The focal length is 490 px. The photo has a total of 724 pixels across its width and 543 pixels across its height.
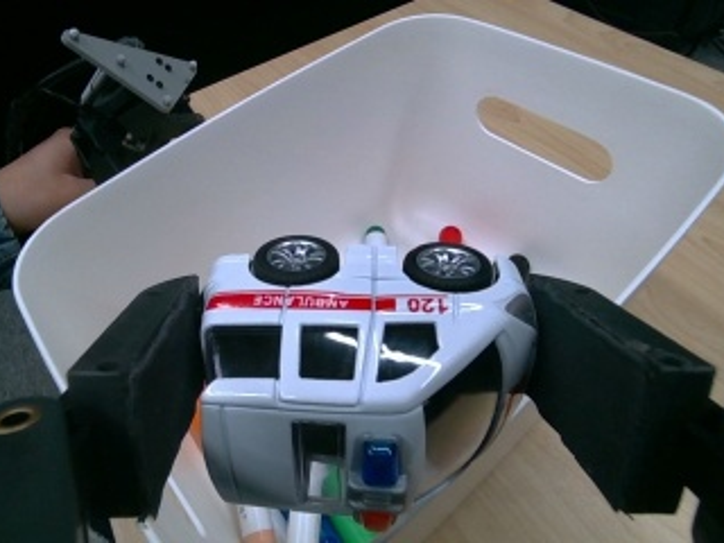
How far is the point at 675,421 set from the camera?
0.071 meters

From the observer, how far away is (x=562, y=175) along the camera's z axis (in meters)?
0.282

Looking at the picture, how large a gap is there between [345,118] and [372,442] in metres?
0.243

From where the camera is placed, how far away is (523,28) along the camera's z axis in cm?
54.2

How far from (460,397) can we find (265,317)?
0.034 m

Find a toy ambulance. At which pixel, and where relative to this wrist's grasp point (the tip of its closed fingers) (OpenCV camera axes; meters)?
[354,367], offset (0.000, 0.009, -0.036)

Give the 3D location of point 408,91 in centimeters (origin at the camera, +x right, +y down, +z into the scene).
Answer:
(2.8, -11.1, 30.6)

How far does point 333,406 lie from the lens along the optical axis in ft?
0.241

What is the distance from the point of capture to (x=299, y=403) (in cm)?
7.3

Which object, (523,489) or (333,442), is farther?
(523,489)

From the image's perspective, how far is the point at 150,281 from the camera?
0.823 ft

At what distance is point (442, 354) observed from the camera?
79mm

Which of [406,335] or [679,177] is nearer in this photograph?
[406,335]

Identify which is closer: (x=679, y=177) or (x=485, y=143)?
(x=679, y=177)

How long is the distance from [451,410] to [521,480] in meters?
0.214

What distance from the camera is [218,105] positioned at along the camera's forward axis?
0.499 metres

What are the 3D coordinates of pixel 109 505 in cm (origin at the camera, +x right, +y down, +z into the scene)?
(-3.6, 3.3, 6.7)

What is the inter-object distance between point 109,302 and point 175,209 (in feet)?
0.184
